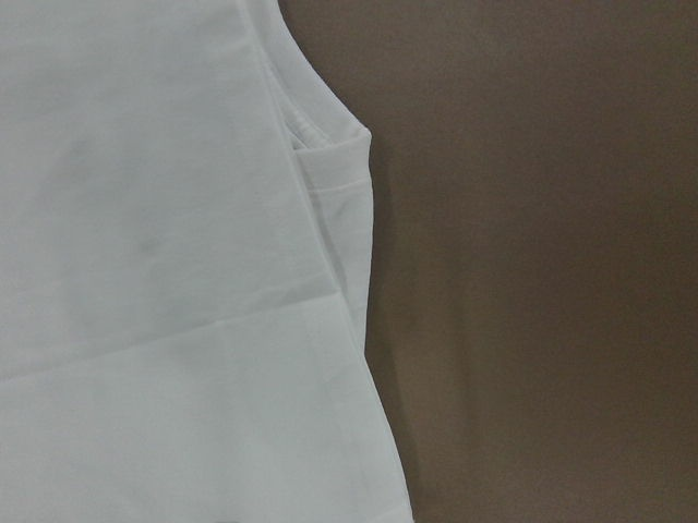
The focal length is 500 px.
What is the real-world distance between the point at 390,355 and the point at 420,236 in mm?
62

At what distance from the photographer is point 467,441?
0.255 metres

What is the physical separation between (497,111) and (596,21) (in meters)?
0.067

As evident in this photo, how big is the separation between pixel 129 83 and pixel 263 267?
0.388ft

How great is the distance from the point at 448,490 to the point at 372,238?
0.134 metres

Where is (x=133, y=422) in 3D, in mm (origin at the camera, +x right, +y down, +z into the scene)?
(-111, 83, 258)

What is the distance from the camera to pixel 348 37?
259mm

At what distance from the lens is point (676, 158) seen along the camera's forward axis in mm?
252

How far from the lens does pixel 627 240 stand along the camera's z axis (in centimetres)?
25.3

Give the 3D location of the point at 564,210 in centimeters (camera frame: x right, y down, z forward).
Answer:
(10.8, -2.5, 25.4)

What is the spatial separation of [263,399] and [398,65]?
0.604ft

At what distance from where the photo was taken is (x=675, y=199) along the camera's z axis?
0.252m

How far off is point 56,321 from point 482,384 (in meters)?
0.221

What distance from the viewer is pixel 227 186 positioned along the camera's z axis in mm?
258

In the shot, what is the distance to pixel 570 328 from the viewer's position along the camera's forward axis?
9.99 inches

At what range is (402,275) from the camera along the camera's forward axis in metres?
0.257

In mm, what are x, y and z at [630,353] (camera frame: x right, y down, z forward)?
(141, 47, 252)

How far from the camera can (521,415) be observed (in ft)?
0.833
